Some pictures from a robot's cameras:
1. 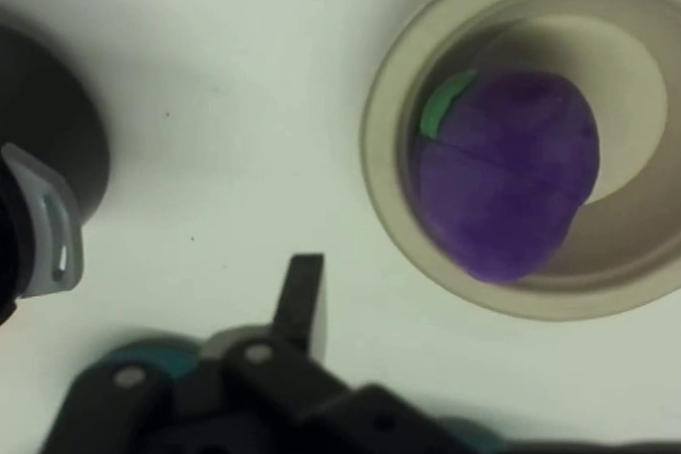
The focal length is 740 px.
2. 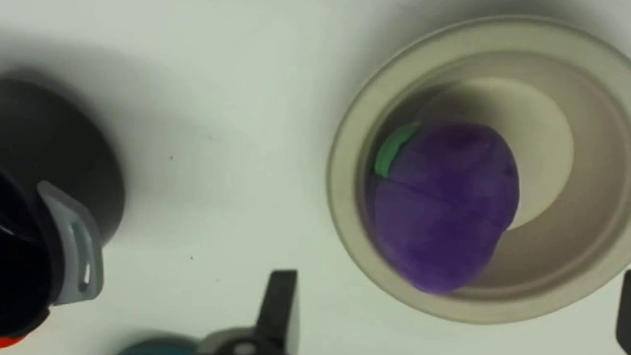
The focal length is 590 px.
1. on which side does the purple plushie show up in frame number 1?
right
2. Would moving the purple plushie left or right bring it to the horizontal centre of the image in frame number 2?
left
